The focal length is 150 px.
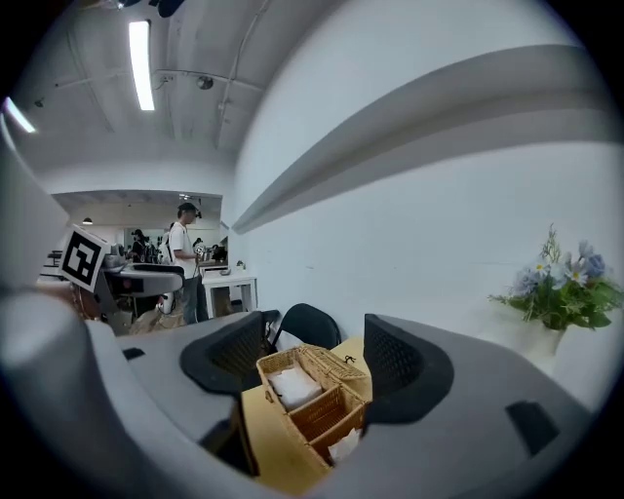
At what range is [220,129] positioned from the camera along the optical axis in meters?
1.939

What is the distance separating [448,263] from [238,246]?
2831mm

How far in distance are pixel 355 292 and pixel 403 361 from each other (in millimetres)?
529

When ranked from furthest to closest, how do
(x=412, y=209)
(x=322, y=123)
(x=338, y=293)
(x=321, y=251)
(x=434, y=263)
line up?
(x=321, y=251)
(x=338, y=293)
(x=322, y=123)
(x=412, y=209)
(x=434, y=263)

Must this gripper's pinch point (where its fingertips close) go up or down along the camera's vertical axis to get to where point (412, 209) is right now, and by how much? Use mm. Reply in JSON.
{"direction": "up", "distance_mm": 161}

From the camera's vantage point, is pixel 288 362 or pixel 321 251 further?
pixel 321 251

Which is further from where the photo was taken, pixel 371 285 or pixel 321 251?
pixel 321 251

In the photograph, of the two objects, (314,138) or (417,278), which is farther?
(314,138)

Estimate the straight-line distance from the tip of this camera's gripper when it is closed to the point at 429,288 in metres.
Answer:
0.410

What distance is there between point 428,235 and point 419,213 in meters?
0.067

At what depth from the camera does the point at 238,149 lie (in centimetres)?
251.4

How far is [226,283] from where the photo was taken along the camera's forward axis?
143.9cm

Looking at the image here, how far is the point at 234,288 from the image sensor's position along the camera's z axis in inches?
103.24

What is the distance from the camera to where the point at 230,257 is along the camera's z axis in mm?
2617

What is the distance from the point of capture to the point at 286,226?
1039 millimetres

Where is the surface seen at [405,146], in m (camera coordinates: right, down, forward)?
(0.301, -0.322, 0.379)

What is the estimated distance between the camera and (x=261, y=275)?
148.4 cm

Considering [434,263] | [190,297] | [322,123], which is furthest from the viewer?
[190,297]

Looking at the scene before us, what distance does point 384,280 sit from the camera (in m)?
0.454

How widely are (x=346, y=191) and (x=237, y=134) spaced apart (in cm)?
285.7

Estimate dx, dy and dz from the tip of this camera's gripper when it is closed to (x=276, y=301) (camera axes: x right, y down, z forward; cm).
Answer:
(-30.0, 42.5, 107.2)

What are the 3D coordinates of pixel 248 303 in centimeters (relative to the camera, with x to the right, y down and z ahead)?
(-92.1, 83.4, 191.8)

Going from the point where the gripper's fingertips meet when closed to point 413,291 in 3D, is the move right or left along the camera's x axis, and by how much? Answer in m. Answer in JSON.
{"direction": "right", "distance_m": 0.306}

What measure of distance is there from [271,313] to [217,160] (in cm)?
319.5

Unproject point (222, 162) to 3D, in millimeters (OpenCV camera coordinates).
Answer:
(-1889, -1747, 2566)

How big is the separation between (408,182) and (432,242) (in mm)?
194

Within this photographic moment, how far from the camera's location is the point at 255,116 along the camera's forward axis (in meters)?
1.518
